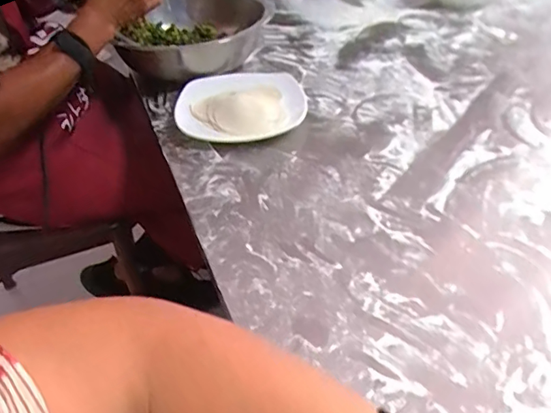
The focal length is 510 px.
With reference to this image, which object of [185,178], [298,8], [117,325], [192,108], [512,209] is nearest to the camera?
[117,325]

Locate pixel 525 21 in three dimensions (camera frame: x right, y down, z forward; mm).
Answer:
(429, -318, 854)

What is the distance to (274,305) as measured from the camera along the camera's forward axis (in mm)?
458

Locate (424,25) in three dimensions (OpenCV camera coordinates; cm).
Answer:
(25.4, -31.1, 85.6)

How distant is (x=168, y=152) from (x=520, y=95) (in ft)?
1.569

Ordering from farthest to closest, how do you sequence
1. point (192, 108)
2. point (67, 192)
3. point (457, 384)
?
point (67, 192), point (192, 108), point (457, 384)

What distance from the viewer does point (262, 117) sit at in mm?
625

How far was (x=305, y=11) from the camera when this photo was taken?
0.921 meters

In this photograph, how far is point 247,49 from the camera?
74.8cm

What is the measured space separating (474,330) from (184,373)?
0.298 metres

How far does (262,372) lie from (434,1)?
902 millimetres

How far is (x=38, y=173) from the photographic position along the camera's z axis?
716 mm

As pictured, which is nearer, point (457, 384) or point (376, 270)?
point (457, 384)

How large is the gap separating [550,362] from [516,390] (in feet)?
0.136

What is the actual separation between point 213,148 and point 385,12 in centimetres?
49.7

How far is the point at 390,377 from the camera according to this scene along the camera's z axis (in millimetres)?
403

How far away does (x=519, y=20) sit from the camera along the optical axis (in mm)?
857

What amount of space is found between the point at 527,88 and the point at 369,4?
1.204 ft

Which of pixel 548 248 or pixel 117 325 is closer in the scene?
pixel 117 325

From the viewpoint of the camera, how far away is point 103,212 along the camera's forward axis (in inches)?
36.19

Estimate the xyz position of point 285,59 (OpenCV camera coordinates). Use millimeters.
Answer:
(16, -227, 775)

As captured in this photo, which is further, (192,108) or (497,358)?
(192,108)

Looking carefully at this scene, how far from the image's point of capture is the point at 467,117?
650 millimetres
